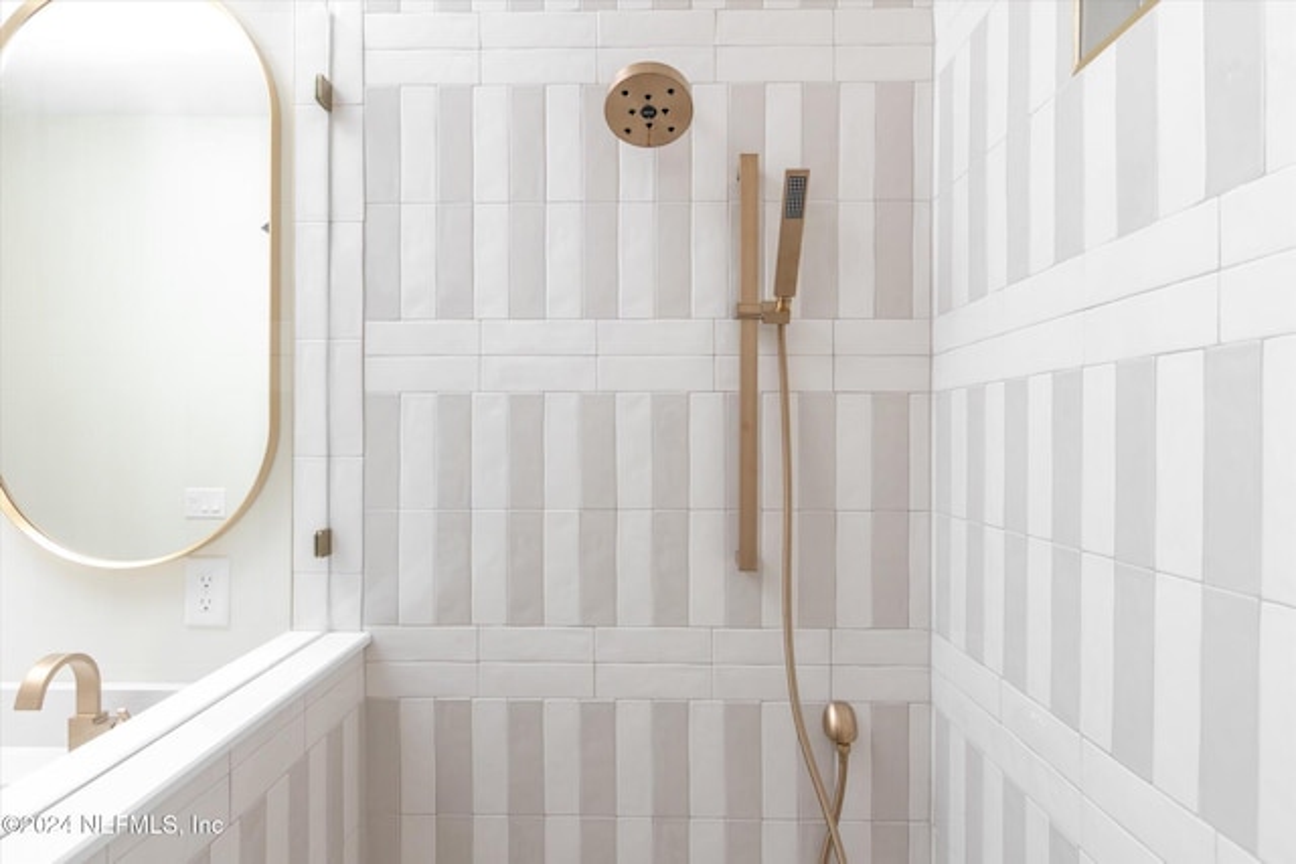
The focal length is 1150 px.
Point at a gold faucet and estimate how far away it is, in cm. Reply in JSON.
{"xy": [86, 695], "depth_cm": 156.2}
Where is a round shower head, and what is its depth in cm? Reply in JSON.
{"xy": [649, 104], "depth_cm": 192.2}
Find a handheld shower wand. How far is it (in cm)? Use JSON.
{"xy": [790, 233], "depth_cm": 192.7}
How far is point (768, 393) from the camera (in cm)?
213.2
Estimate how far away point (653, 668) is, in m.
2.127
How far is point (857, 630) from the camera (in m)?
2.122
